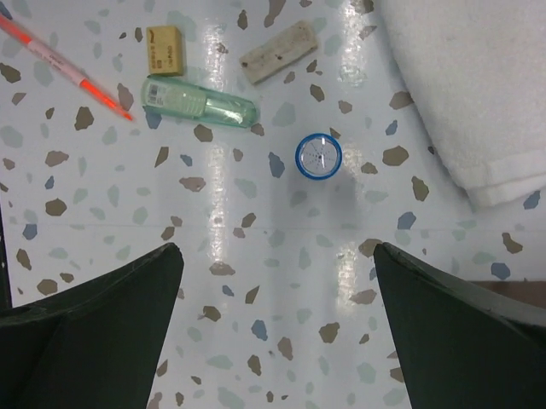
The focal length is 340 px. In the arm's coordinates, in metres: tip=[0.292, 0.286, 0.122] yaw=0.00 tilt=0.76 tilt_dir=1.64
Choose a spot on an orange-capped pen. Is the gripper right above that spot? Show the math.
Orange-capped pen: at (37, 47)
Spot straight below the gripper: (286, 214)
Offset right in the image ≈ -0.190 m
Offset up in the image ≈ 0.126 m
Image right, in the arm's axes = (cos(yaw), sin(yaw)) = (cos(0.00), sin(0.00)) = (1.000, 0.000)
Image up, in the arm's axes = (-sin(yaw), cos(yaw)) = (0.000, 1.000)
Move = offset right × image right + offset up × image up = -0.190 × (1.000, 0.000) + 0.126 × (0.000, 1.000) = (-0.190, 0.126) m
Goal = tip + move = (0.292, 0.286) + (-0.190, 0.126) = (0.102, 0.412) m
Length of the move = √((-0.190)² + 0.126²) = 0.228 m
Lined up (within 0.02 m)? 0.228 ≥ 0.02, so no
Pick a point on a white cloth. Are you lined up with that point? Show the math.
White cloth: at (471, 55)
Spot straight below the gripper: (286, 214)
Offset right in the image ≈ 0.115 m
Offset up in the image ≈ 0.106 m
Image right, in the arm's axes = (cos(yaw), sin(yaw)) = (cos(0.00), sin(0.00)) = (1.000, 0.000)
Image up, in the arm's axes = (-sin(yaw), cos(yaw)) = (0.000, 1.000)
Move = offset right × image right + offset up × image up = 0.115 × (1.000, 0.000) + 0.106 × (0.000, 1.000) = (0.115, 0.106) m
Goal = tip + move = (0.292, 0.286) + (0.115, 0.106) = (0.407, 0.392) m
Length of the move = √(0.115² + 0.106²) = 0.156 m
Lined up (within 0.02 m)? 0.156 ≥ 0.02, so no
